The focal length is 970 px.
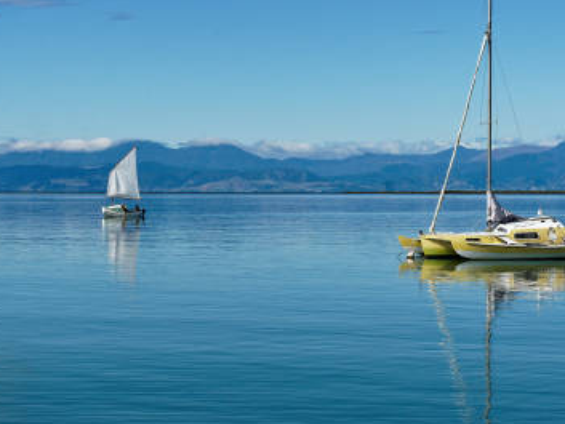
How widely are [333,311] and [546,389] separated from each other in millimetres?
18242

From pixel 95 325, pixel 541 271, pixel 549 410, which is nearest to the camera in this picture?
pixel 549 410

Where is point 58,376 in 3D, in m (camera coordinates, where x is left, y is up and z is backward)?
(6.51, -4.79, -27.87)

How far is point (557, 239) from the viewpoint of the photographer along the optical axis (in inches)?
3016

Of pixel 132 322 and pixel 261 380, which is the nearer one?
pixel 261 380

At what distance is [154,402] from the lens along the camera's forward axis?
966 inches

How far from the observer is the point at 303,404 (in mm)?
24619

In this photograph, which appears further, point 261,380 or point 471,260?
point 471,260

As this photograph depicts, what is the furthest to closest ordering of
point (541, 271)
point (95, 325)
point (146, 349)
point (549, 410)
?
point (541, 271)
point (95, 325)
point (146, 349)
point (549, 410)

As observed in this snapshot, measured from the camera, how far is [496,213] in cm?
7988

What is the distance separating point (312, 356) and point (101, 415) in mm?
10313

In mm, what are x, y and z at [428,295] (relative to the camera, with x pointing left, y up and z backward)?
(-7852, -4500, -52600)

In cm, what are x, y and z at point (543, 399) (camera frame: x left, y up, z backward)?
(-682, -490, -2553)

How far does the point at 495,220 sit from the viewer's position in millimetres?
79608

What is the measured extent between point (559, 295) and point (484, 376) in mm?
25948

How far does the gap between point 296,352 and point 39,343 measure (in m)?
9.29

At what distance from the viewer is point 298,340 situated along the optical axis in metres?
35.4

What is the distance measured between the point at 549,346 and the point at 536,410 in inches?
431

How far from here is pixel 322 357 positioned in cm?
3166

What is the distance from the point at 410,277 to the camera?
208ft

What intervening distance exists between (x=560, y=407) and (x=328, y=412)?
5904mm

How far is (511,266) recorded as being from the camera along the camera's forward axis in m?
73.4
